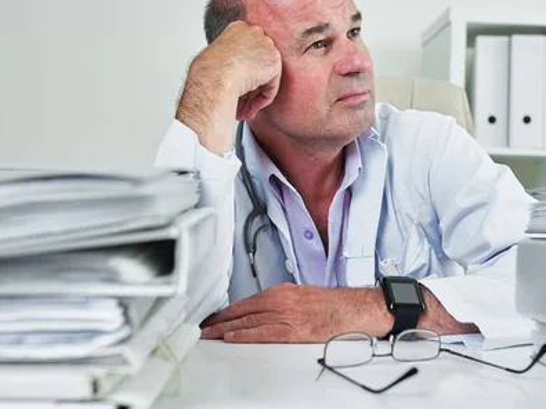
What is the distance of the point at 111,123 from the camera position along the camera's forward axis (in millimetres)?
2478

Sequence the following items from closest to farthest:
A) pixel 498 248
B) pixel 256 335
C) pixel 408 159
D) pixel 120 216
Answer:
1. pixel 120 216
2. pixel 256 335
3. pixel 498 248
4. pixel 408 159

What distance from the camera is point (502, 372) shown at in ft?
1.95

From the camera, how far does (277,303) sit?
94 cm

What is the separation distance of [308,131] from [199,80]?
1.10 ft

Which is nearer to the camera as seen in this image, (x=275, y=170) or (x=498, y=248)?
(x=498, y=248)

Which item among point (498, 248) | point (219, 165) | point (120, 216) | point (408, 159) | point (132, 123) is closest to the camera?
point (120, 216)

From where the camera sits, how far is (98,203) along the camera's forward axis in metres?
0.40

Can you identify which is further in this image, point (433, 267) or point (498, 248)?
point (433, 267)

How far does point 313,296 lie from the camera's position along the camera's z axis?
97 cm

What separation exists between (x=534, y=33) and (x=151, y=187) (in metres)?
2.17

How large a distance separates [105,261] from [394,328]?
57 cm

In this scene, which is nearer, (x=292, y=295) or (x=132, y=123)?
(x=292, y=295)

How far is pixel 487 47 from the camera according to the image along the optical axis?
2154 millimetres

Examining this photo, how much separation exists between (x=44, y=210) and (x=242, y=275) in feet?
3.68

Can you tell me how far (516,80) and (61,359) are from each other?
79.6 inches

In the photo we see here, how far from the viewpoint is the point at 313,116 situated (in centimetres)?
147

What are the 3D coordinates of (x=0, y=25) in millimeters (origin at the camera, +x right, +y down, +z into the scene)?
(-962, -635, 2482)

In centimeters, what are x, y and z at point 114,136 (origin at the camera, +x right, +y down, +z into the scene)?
(-57, -25, 248)

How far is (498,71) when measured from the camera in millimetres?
2161

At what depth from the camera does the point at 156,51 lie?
8.11 feet

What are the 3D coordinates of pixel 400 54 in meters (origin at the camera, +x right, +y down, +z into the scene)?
(0.47, -0.56, 2.48)

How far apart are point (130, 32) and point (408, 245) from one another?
1.46m
